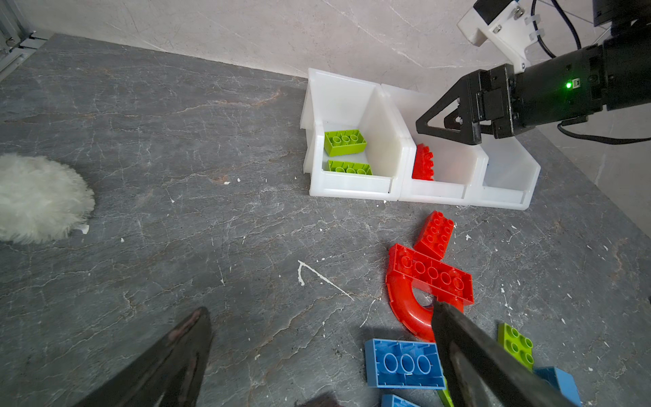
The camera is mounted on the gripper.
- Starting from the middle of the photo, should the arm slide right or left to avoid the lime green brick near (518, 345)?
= left
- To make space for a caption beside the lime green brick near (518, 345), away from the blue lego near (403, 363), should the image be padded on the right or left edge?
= right
